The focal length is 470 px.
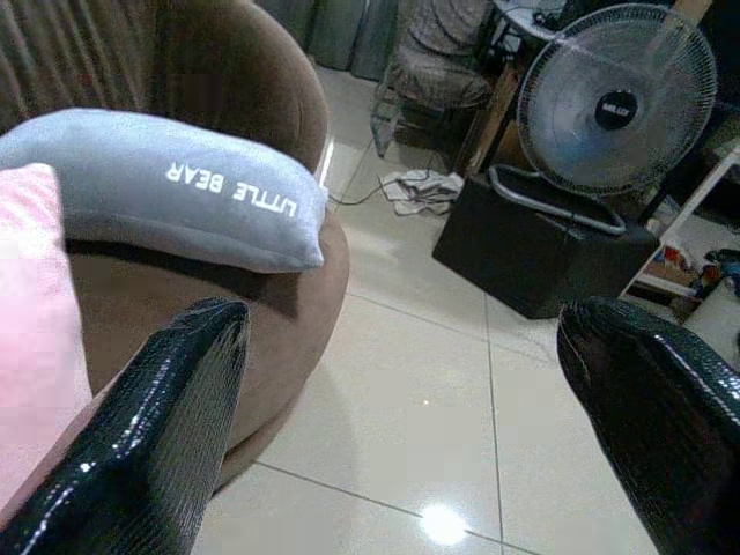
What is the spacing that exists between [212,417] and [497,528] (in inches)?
39.10

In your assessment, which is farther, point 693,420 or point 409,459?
point 409,459

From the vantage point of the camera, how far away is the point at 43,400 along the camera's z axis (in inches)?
11.73

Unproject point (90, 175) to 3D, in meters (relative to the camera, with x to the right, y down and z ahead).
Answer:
(-0.306, -0.107, 0.520)

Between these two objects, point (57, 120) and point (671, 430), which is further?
point (57, 120)

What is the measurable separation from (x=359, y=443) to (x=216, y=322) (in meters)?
0.942

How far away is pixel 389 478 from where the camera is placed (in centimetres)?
92.5

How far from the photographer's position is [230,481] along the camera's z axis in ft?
2.737

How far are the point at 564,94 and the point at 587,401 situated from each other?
52.77 inches

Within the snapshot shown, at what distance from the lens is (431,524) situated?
87.9cm

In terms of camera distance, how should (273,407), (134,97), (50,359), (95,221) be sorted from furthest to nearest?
(134,97) > (273,407) > (95,221) > (50,359)

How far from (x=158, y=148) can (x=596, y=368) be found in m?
0.566

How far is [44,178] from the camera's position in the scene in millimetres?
345

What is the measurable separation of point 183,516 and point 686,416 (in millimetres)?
75

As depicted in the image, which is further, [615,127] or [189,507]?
[615,127]

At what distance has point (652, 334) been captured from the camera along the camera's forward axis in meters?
0.073

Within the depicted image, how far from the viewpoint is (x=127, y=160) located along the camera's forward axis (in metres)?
0.532

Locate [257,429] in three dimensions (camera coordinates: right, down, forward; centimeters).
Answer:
(-16.9, 24.4, 72.5)

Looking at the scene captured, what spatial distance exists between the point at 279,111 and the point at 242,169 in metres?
0.315

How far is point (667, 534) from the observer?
72mm

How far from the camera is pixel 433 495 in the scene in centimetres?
92.2

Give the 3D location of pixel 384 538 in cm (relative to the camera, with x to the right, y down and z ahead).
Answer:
(3.2, 47.8, 83.8)

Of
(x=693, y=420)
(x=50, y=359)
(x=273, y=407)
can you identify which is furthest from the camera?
(x=273, y=407)
